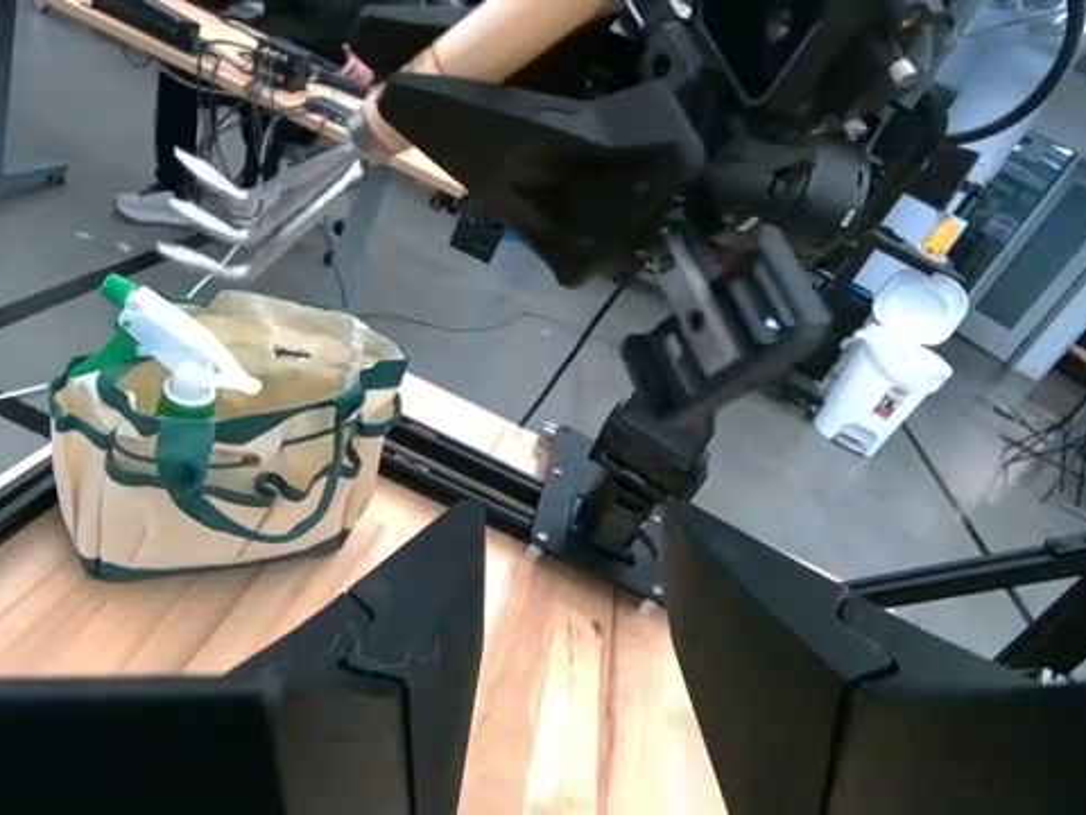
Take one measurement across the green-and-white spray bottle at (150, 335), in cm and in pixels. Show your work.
Actual size ≈ 8.2 cm
Edge pixels: (103, 284), (214, 403)
Size in pixels = √((214 − 103)² + (403 − 284)²) = 163 px
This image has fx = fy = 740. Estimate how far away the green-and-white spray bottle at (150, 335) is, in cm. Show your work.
Depth = focal length × actual size ÷ size in pixels = 740 × 8.2 ÷ 163 = 37.2 cm
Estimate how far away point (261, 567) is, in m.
0.492
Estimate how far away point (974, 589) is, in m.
0.577
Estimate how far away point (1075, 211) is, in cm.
502.9
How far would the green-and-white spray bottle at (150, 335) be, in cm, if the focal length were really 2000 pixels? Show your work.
Depth = focal length × actual size ÷ size in pixels = 2000 × 8.2 ÷ 163 = 100.6 cm
